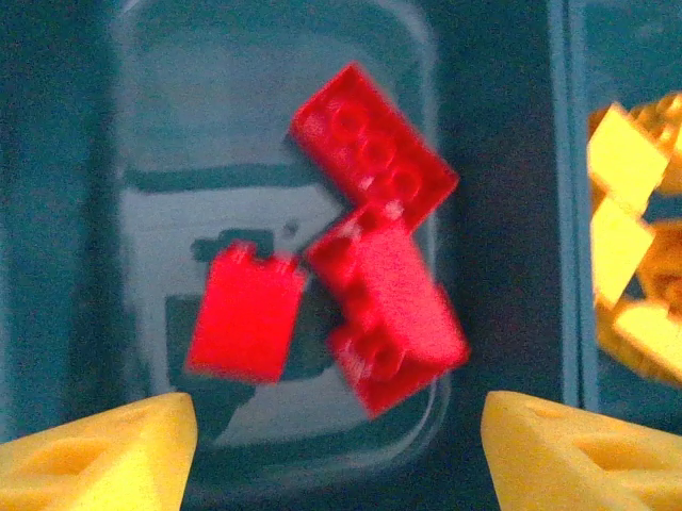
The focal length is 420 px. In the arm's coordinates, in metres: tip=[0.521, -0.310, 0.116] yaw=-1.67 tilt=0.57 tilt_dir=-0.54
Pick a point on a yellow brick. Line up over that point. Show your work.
Yellow brick: at (626, 162)
Where the gripper would land: (282, 351)
Gap right in the image ~ 0.140 m
Gap up in the image ~ 0.079 m
Image right, in the arm's axes = (cos(yaw), sin(yaw)) = (cos(-1.67), sin(-1.67)) = (-0.099, -0.995)
Image up, in the arm's axes = (-sin(yaw), cos(yaw)) = (0.995, -0.099)
Move = gap right * image right + gap up * image up = 0.140 * (-0.099, -0.995) + 0.079 * (0.995, -0.099) = (0.065, -0.147) m
New position = tip + move = (0.521, -0.310) + (0.065, -0.147) = (0.586, -0.457) m
Distance to move = sqrt(0.065**2 + (-0.147)**2) = 0.161 m
Lined up before the move (within 0.02 m)? 0.161 >= 0.02, so no
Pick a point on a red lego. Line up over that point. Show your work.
Red lego: at (352, 130)
Where the gripper would land: (282, 351)
Gap right in the image ~ 0.022 m
Gap up in the image ~ 0.088 m
Image right, in the arm's axes = (cos(yaw), sin(yaw)) = (cos(-1.67), sin(-1.67)) = (-0.099, -0.995)
Image up, in the arm's axes = (-sin(yaw), cos(yaw)) = (0.995, -0.099)
Move = gap right * image right + gap up * image up = 0.022 * (-0.099, -0.995) + 0.088 * (0.995, -0.099) = (0.085, -0.031) m
New position = tip + move = (0.521, -0.310) + (0.085, -0.031) = (0.606, -0.341) m
Distance to move = sqrt(0.085**2 + (-0.031)**2) = 0.090 m
Lined up before the move (within 0.02 m)? 0.090 >= 0.02, so no
